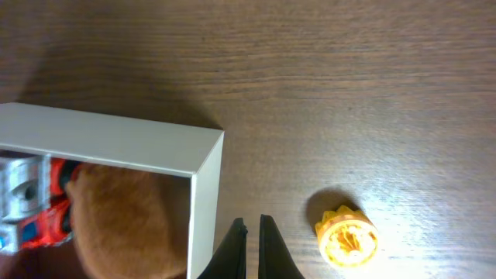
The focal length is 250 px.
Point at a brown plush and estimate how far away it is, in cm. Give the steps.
Pixel: (128, 248)
Endpoints: (73, 221), (170, 221)
Apparent size = 170 - 73 = 97 px
True size ≈ 6.4 cm
Depth = focal length · true size / apparent size = 250 · 6.4 / 97 = 16.5 cm
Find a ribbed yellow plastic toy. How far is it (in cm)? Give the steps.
Pixel: (346, 231)
Endpoints: (317, 236), (377, 236)
Apparent size = 377 - 317 = 60 px
True size ≈ 5.0 cm
Depth = focal length · true size / apparent size = 250 · 5.0 / 60 = 20.8 cm
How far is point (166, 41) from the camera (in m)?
0.203
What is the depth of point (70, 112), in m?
0.214
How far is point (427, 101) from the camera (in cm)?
20.2
